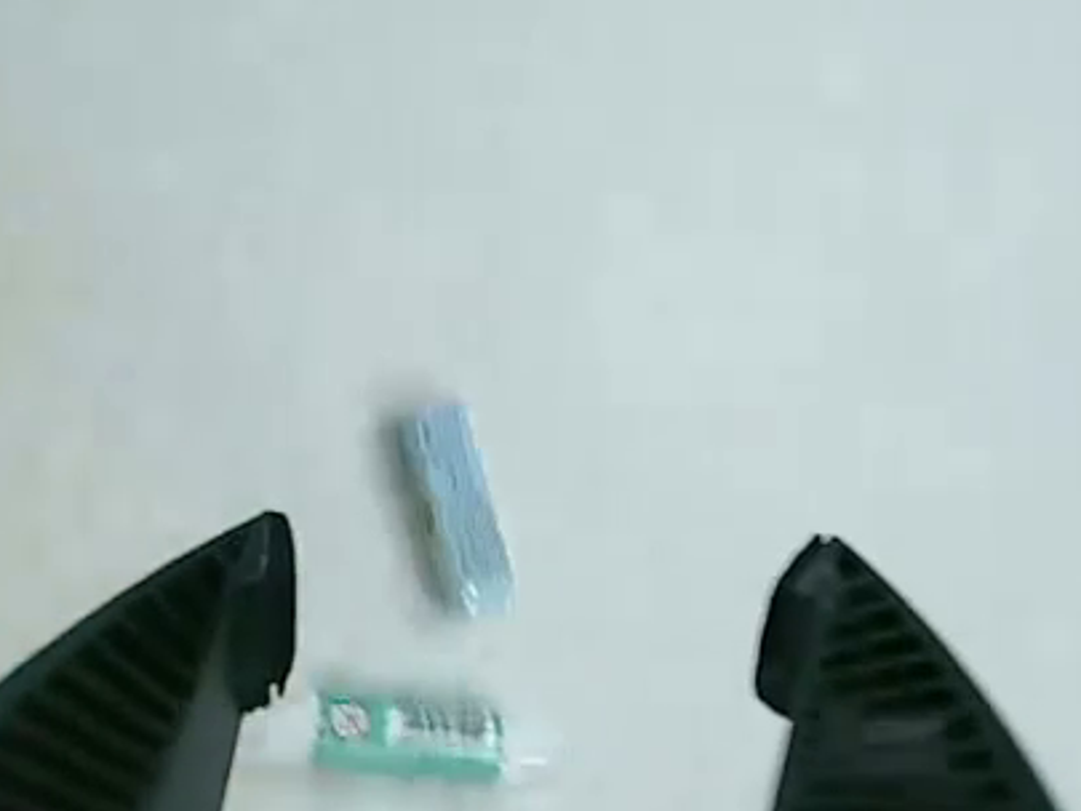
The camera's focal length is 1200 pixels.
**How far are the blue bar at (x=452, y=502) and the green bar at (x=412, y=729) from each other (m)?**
Measured point to point, the blue bar at (x=452, y=502) and the green bar at (x=412, y=729) are 0.063 m apart.

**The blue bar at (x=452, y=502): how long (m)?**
Measured along its longest side, the blue bar at (x=452, y=502) is about 0.060 m.

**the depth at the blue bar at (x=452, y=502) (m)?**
As far as I can tell, the blue bar at (x=452, y=502) is 0.342 m from the camera.

